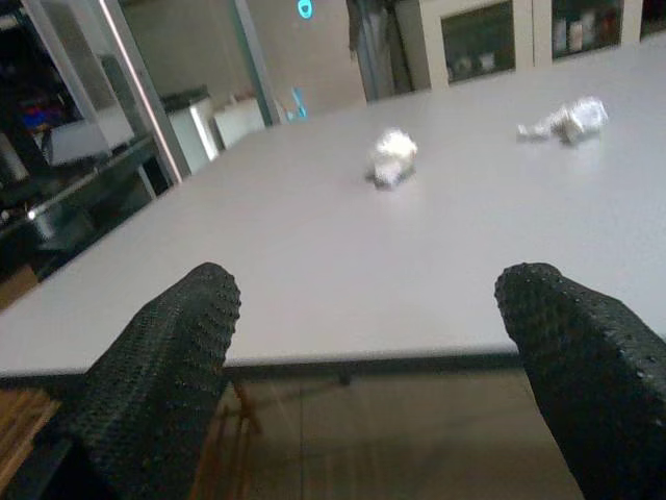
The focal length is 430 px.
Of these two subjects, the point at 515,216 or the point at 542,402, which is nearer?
the point at 542,402

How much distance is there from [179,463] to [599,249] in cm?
23.6

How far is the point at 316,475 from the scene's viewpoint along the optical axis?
0.916 meters

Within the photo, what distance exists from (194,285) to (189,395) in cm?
2.2

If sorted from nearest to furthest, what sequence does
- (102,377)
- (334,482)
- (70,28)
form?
(102,377) < (334,482) < (70,28)

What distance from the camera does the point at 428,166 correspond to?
424 millimetres

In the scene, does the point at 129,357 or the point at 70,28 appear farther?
the point at 70,28

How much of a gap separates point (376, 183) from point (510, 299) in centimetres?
32.8

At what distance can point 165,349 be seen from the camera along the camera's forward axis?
6.5cm

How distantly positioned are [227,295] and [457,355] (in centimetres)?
12.7

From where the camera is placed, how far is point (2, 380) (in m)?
0.272

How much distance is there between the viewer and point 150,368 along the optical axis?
0.203 ft

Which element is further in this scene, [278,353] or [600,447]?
[278,353]

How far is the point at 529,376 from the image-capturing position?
89 millimetres

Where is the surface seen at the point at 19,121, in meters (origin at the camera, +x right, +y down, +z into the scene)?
(-0.674, -0.268, 0.893)

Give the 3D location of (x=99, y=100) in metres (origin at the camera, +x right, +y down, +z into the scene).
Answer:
(-0.677, -0.421, 1.203)

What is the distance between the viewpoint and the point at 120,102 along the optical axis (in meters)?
1.366

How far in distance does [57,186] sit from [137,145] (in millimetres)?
418

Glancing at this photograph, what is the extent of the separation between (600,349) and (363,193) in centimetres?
34.4

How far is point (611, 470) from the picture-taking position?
0.210 ft

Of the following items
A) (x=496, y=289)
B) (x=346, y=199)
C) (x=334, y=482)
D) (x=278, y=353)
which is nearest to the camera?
(x=496, y=289)

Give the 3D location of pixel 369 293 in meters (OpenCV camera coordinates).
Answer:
(0.021, 0.027, 0.251)

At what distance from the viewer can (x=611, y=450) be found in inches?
2.51
